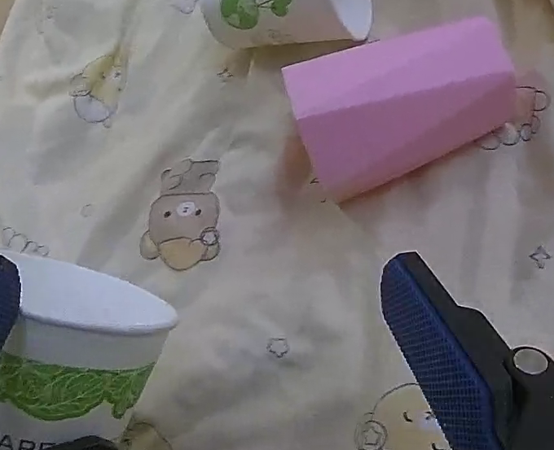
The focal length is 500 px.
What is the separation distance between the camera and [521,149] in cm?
20.9

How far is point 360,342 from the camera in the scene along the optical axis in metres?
0.214

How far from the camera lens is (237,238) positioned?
264 millimetres

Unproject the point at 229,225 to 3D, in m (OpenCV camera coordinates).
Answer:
(-0.025, 0.000, 0.269)

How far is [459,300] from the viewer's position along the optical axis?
203 mm

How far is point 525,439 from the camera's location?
0.222 feet

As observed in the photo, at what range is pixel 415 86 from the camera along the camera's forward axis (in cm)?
19.0

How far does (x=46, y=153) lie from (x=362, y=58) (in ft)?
0.814

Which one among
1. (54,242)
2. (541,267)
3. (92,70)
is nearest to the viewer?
(541,267)

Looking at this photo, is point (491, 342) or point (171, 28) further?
point (171, 28)

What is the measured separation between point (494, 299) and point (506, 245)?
0.077 ft

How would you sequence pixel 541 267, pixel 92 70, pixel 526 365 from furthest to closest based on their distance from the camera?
pixel 92 70
pixel 541 267
pixel 526 365

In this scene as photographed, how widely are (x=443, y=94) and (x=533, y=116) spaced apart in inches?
2.11

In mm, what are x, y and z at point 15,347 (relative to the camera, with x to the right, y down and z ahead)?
(-66, 35, 116)

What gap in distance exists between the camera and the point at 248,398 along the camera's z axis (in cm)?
22.6

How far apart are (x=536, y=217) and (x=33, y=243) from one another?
0.978 ft

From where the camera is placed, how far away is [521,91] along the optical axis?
0.210 m

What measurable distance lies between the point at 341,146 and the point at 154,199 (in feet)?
0.464

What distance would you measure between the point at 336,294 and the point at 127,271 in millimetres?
130

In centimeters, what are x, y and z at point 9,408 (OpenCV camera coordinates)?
(-7.1, 5.5, 12.0)

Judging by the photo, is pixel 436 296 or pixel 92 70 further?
pixel 92 70

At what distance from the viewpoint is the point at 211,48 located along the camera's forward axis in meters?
0.311

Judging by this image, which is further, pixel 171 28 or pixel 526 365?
pixel 171 28
